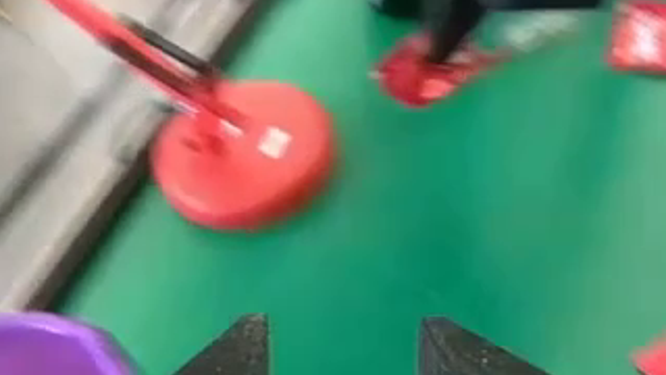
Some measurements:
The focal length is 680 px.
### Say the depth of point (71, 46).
2299 mm

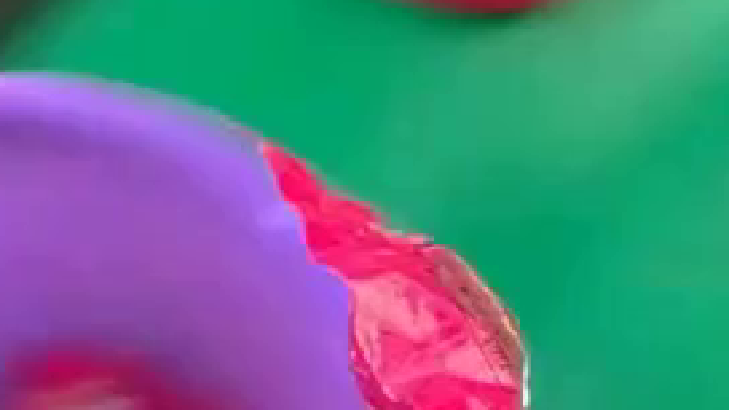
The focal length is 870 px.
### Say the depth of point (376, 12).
368 mm

